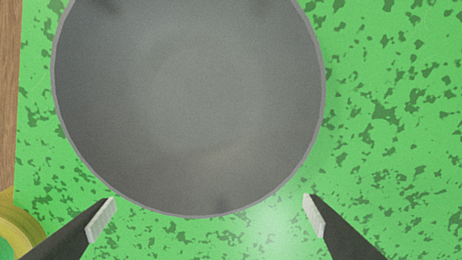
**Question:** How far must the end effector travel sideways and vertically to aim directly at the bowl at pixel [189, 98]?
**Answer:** 2.5 cm left and 2.5 cm up in the gripper frame.

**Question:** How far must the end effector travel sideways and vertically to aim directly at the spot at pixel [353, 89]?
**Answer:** 11.7 cm right and 3.3 cm up in the gripper frame.

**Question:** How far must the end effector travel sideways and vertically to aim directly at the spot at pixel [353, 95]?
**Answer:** 11.8 cm right and 2.7 cm up in the gripper frame.

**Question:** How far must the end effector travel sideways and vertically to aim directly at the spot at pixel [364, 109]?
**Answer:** 13.0 cm right and 1.5 cm up in the gripper frame.

